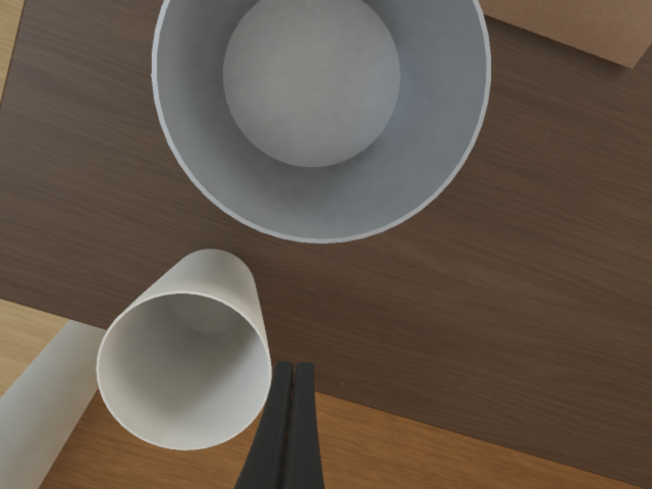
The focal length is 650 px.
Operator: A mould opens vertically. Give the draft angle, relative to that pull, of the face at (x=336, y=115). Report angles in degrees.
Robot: 90°
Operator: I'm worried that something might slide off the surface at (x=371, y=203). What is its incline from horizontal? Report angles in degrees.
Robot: 81°
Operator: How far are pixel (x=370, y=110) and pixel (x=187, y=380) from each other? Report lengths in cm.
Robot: 19.9 centimetres
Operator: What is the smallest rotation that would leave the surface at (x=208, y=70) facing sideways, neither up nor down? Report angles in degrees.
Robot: 9°
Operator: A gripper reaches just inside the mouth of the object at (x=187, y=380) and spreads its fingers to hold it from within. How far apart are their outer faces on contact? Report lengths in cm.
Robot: 8.2 centimetres
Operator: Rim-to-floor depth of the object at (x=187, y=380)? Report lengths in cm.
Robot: 12.1 centimetres
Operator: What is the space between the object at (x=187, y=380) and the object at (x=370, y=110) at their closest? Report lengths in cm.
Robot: 3.7 centimetres
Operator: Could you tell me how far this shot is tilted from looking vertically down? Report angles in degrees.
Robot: 15°
